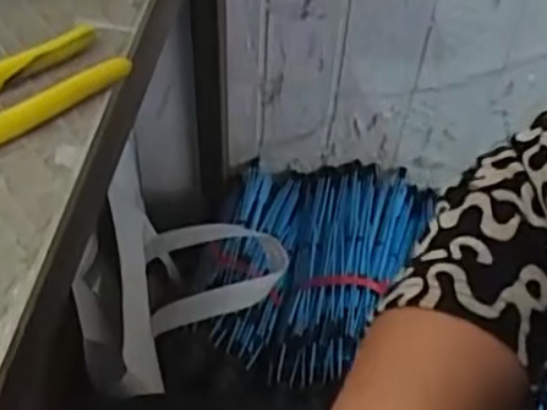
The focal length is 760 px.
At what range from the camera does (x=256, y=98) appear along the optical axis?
0.848m

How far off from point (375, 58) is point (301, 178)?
0.687 feet

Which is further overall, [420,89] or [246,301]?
[420,89]

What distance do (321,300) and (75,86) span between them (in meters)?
0.451

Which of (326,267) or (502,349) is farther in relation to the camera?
(326,267)

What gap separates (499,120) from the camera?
2.715ft

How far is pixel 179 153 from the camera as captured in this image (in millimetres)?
903

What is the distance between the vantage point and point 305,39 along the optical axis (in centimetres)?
77.4

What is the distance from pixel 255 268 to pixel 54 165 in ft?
1.462

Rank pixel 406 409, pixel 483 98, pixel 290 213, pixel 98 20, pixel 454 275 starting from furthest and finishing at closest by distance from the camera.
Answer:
pixel 290 213 → pixel 483 98 → pixel 98 20 → pixel 454 275 → pixel 406 409

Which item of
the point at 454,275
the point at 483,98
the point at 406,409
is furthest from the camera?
the point at 483,98

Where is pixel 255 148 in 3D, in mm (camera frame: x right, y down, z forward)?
(-22, -67, 906)

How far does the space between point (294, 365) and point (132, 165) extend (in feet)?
1.015

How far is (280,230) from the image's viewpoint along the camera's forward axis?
2.728ft

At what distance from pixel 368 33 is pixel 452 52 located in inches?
3.56

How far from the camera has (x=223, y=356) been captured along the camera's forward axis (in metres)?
0.696

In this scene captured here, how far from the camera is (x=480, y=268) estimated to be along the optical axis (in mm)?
299

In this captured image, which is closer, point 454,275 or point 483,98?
point 454,275

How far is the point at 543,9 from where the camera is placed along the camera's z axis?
69.3 centimetres

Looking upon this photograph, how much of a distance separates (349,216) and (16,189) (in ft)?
1.722

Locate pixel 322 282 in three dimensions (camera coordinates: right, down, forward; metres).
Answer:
(0.050, 0.080, 0.788)

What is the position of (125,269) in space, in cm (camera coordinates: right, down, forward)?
(-14.3, 6.2, 72.4)

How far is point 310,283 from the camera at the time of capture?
0.793m
